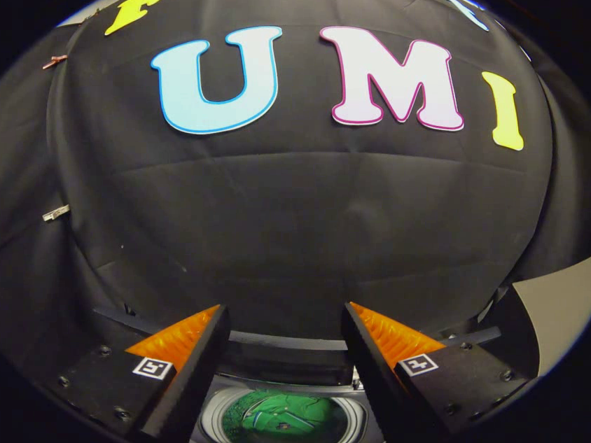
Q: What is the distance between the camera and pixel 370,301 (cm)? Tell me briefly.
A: Around 65 centimetres.
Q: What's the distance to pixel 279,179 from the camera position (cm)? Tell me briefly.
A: Maybe 50 centimetres.
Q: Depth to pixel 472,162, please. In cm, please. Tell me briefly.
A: The depth is 47 centimetres.
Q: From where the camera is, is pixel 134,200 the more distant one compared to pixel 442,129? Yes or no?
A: yes
